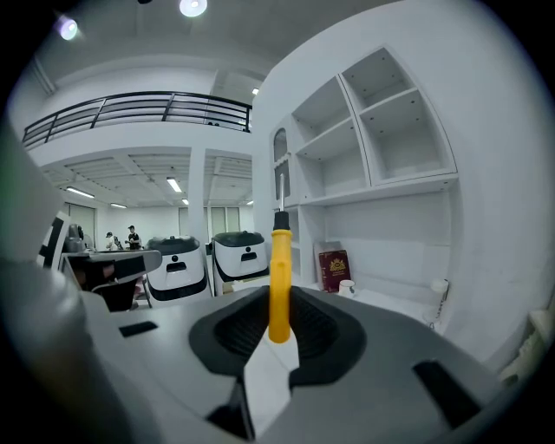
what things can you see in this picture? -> there's a yellow-handled tool with a thin metal shaft, white wall shelves, a dark red book or box, a small white cup-like object, two white and black chair-like things, a black railing, ceiling lights and some people in the back.
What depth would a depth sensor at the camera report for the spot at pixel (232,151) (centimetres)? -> 211.5 cm
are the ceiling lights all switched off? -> no, several of the lights are on.
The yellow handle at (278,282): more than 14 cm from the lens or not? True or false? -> false
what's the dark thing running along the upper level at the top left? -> it's a black metal railing.
